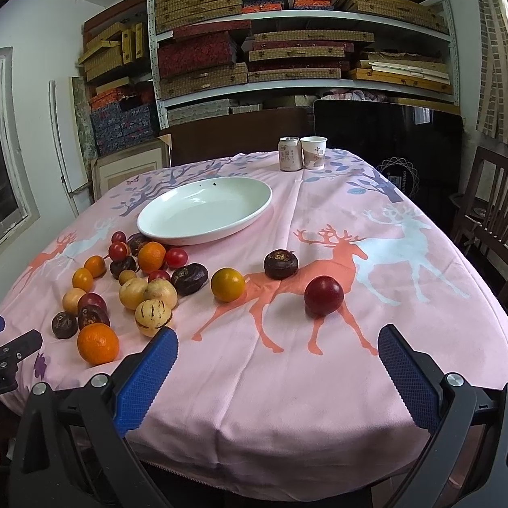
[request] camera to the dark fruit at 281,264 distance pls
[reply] The dark fruit at 281,264 sits about 294 mm away.
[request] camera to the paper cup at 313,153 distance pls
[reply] The paper cup at 313,153 sits about 617 mm away.
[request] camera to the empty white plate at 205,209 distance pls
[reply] The empty white plate at 205,209 sits about 474 mm away.
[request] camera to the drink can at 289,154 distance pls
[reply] The drink can at 289,154 sits about 630 mm away.
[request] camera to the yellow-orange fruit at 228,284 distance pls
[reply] The yellow-orange fruit at 228,284 sits about 261 mm away.
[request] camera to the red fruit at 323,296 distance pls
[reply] The red fruit at 323,296 sits about 231 mm away.
